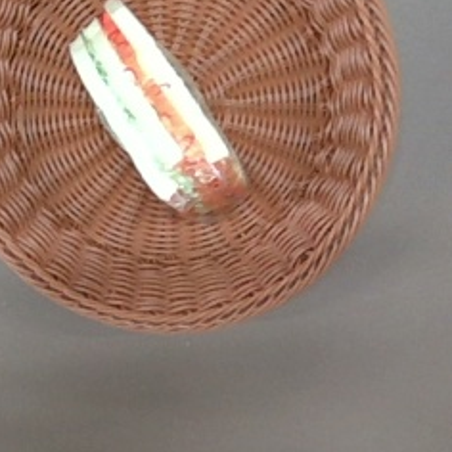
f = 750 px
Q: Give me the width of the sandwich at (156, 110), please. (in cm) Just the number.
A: 5.1
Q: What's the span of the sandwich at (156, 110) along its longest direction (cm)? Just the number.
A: 13.6
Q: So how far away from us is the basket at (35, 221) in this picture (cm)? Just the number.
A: 51.5
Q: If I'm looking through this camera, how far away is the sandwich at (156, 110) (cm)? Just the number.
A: 41.7
